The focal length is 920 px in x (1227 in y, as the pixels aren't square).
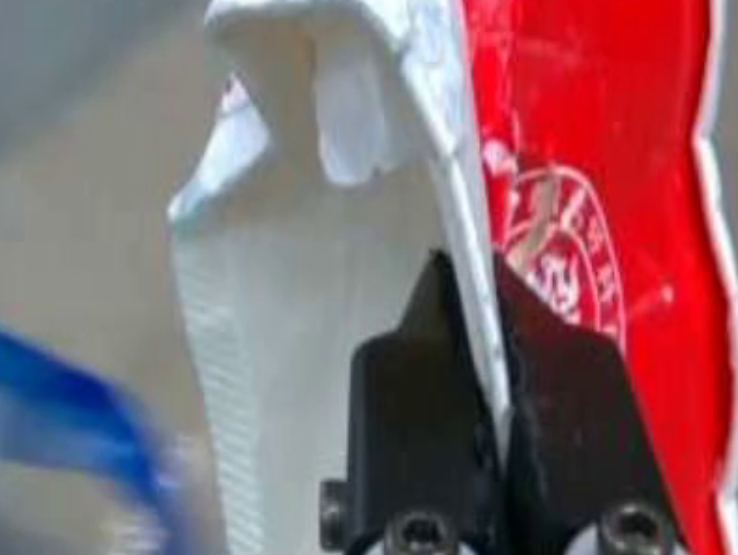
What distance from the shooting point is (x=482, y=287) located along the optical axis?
0.373 feet

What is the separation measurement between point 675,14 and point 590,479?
9.1 cm

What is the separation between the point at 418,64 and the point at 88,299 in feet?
2.803

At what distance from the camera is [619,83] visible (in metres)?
0.163

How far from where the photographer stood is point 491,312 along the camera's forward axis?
0.114 metres

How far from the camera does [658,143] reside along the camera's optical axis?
16.7 centimetres

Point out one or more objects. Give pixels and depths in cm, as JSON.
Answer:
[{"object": "crushed red-white carton", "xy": [532, 59], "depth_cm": 15.7}]

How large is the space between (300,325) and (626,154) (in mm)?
64

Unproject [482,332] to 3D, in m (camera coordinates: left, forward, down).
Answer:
(-0.014, 0.112, 0.005)

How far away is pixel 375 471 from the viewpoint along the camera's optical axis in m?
0.100

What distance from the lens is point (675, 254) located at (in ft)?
0.551

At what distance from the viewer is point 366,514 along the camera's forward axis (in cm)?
9.6

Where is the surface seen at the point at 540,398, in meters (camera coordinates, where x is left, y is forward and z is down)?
(-0.021, 0.109, 0.011)

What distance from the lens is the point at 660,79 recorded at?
16.6 cm

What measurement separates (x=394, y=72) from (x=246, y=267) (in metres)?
0.046
